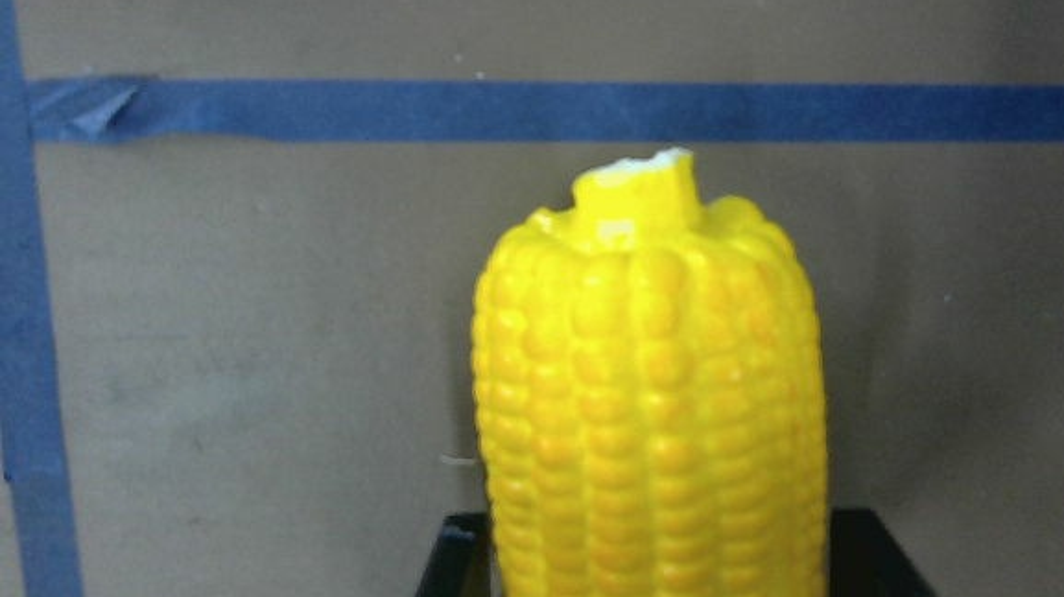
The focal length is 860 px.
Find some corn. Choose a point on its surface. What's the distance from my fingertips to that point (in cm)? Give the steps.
Where the fingertips would meet: pixel (658, 553), depth ~ 16.0 cm
Corn: pixel (646, 354), depth ~ 10.5 cm
Ahead = object depth - fingertip depth = 10.5 - 16.0 = -5.5 cm
Right of the fingertips ~ -0.6 cm
Down from the fingertips ~ -4.4 cm
Distance = sqrt(ahead**2 + right**2 + down**2) = sqrt((-5.5)**2 + (-0.6)**2 + (-4.4)**2) = 7.1 cm
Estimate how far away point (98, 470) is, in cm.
14.8
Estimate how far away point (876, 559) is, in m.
0.133
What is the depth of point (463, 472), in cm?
15.4
